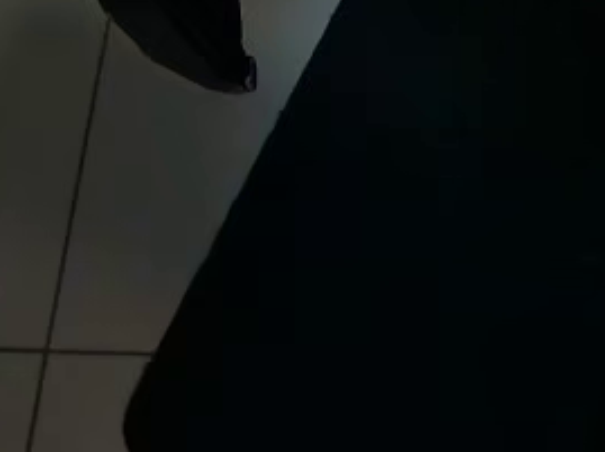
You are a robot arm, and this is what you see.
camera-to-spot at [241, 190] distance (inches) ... 29
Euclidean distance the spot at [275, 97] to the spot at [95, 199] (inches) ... 7
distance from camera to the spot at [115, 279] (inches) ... 29
